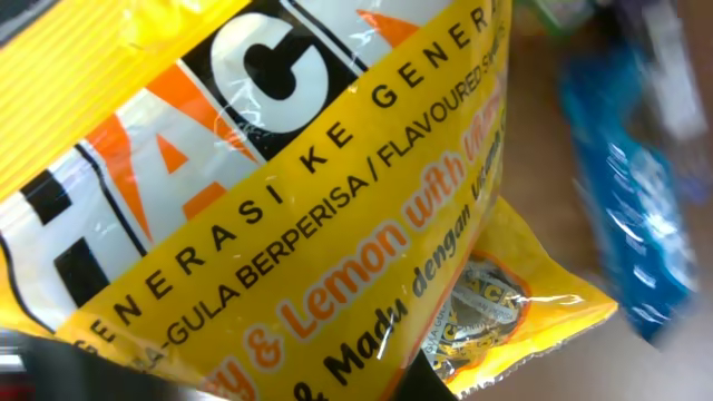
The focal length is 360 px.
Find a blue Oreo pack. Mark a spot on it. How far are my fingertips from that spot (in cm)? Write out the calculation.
Where the fingertips would meet: pixel (352, 331), depth ≈ 9.5 cm
Blue Oreo pack: pixel (627, 178), depth ≈ 22.8 cm
Ahead = object depth - fingertip depth = 22.8 - 9.5 = 13.3 cm
Right of the fingertips ≈ 17.5 cm
Down from the fingertips ≈ -4.8 cm
Distance = √(ahead² + right² + down²) = √(13.3² + 17.5² + (-4.8)²) = 22.5 cm
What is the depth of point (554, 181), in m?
0.24
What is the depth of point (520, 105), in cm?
23.8
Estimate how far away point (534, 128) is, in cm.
24.1
